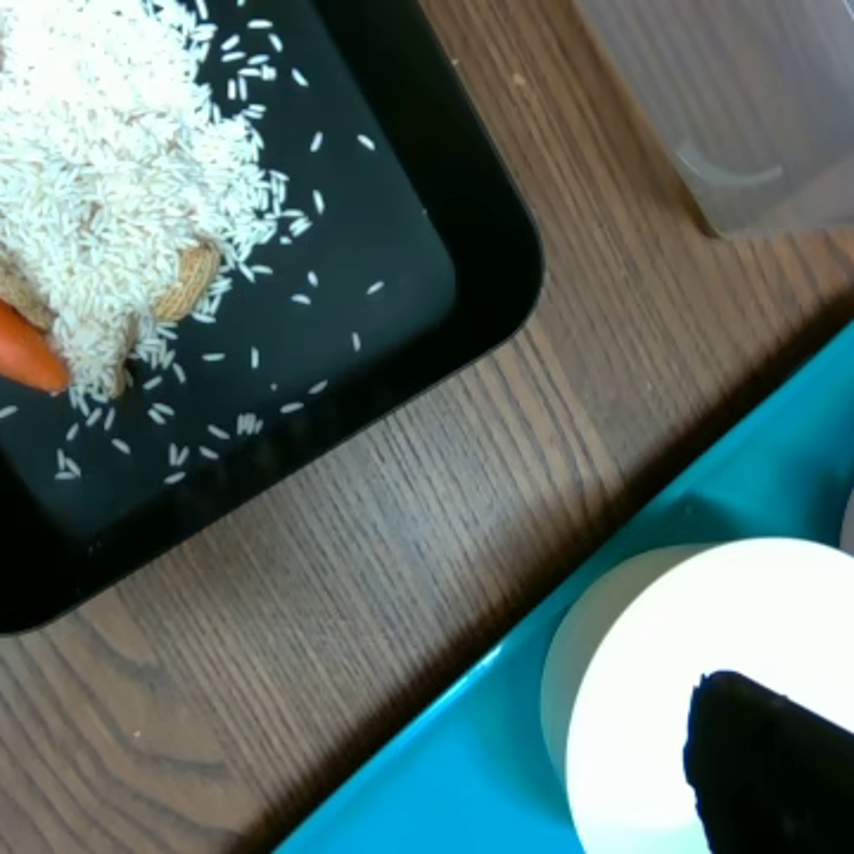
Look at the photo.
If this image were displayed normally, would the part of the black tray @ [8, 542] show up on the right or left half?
left
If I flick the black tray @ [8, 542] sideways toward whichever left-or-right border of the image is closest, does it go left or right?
left
